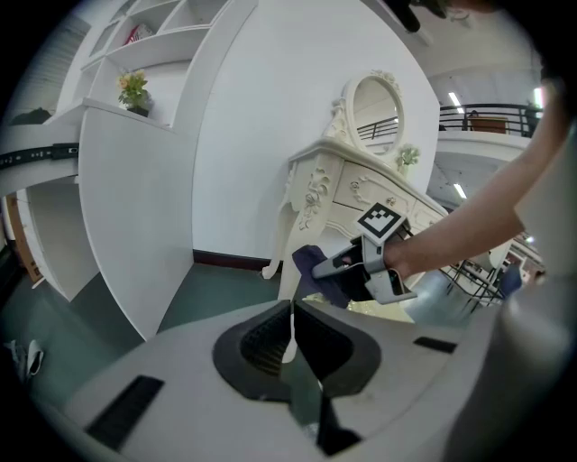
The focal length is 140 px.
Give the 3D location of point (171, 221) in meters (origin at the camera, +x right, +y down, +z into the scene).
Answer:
(-0.534, -0.045, 0.500)

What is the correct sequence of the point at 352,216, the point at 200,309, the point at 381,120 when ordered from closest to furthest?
the point at 352,216, the point at 200,309, the point at 381,120

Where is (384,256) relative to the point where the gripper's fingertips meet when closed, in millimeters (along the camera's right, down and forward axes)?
(133, -16, 66)

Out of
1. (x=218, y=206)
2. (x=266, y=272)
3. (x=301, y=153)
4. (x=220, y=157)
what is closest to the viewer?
(x=301, y=153)

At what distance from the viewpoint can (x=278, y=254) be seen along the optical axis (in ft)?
2.61

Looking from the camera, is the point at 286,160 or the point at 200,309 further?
the point at 286,160

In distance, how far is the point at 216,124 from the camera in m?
0.55

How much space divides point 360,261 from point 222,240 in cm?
80.6

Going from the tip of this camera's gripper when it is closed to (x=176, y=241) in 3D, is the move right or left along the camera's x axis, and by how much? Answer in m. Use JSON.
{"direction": "left", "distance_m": 0.570}

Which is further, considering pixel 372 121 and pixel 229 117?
pixel 372 121

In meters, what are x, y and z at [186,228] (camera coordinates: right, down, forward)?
(-0.583, -0.015, 0.657)

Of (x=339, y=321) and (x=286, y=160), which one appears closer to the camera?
(x=339, y=321)

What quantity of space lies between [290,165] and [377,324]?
2.412 ft

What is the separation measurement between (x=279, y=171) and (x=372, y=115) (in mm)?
5064

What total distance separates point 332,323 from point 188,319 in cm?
71.6

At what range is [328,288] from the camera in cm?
24.2

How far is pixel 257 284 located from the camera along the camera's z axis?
80.6cm

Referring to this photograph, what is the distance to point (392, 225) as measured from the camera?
0.568 feet

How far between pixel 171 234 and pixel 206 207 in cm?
25.6

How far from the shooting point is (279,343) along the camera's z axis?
3.26 inches

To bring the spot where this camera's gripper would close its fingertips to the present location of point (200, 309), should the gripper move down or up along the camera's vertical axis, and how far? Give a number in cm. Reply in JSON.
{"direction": "down", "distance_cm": 32.6}

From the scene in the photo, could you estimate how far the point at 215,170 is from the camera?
0.65 meters

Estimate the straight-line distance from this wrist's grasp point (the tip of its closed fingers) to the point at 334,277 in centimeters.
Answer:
15.1

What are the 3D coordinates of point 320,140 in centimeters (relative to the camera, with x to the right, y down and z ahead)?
(7.6, -22.6, 29.5)

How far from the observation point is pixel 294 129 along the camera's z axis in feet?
2.10

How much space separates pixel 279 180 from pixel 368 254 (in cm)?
66.1

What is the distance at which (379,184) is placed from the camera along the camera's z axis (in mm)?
354
